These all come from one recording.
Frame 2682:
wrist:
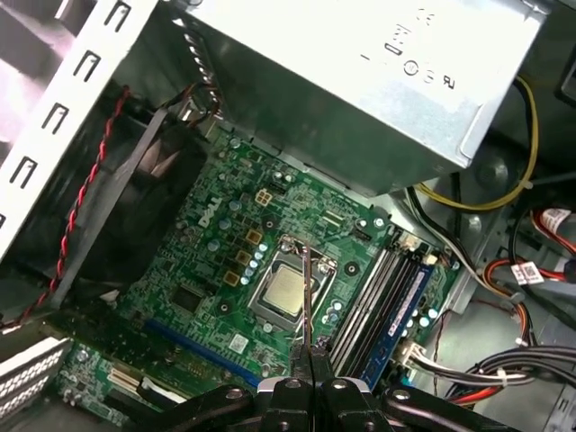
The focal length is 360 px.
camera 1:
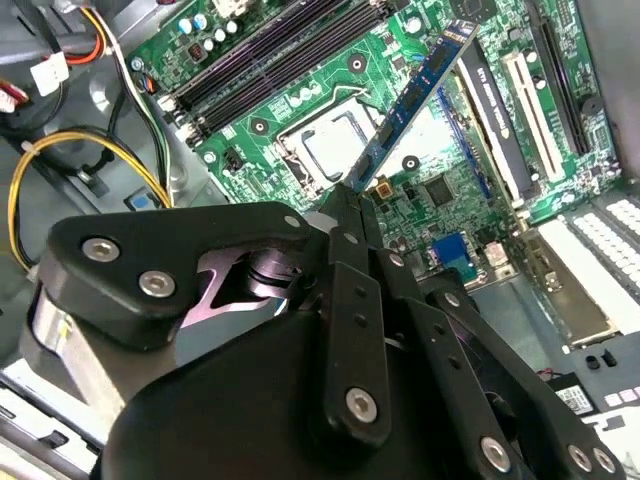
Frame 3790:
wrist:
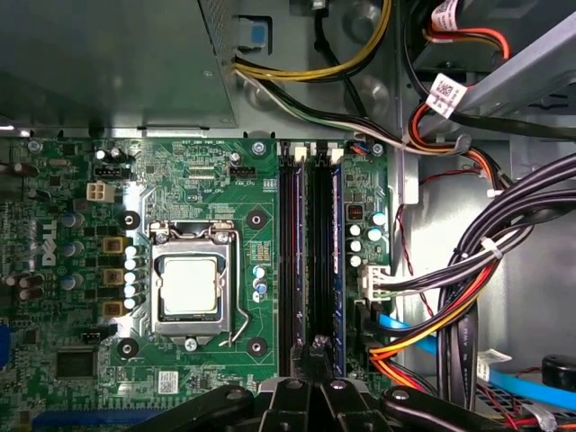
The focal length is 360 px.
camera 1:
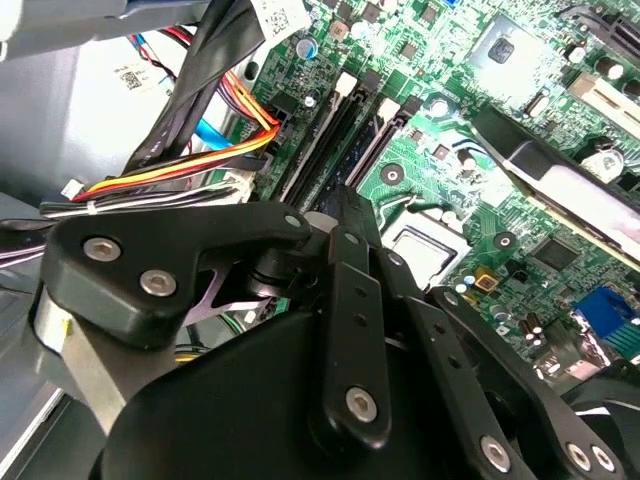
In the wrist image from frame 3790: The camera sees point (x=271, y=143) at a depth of 21.7 cm.
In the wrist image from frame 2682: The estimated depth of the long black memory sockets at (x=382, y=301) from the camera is 28.1 cm.
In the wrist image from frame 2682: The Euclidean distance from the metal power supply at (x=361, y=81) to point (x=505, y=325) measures 27.0 cm.
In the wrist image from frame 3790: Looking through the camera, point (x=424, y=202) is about 23.7 cm away.
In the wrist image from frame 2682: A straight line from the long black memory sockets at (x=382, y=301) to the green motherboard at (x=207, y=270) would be 14.1 cm long.
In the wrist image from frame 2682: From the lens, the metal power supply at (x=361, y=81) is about 14.7 cm away.
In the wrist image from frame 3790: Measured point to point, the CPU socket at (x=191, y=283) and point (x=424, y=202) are 15.8 cm apart.
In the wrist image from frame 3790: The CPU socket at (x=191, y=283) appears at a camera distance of 20.5 cm.
